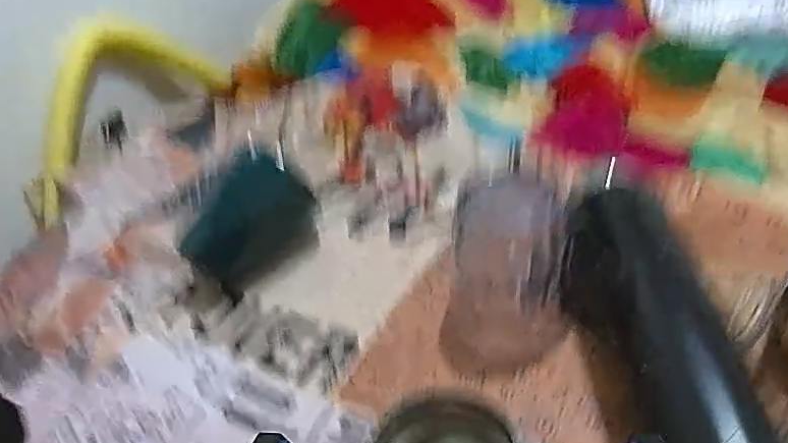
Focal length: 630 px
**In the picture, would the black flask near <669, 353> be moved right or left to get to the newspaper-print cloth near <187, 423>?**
left

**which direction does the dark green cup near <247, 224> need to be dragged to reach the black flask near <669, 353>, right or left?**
right

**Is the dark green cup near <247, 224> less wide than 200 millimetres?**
yep

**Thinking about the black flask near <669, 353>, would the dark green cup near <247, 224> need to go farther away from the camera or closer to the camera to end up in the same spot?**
closer

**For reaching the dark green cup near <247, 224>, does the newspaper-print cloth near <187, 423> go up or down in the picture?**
up

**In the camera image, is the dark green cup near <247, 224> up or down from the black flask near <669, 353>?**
up

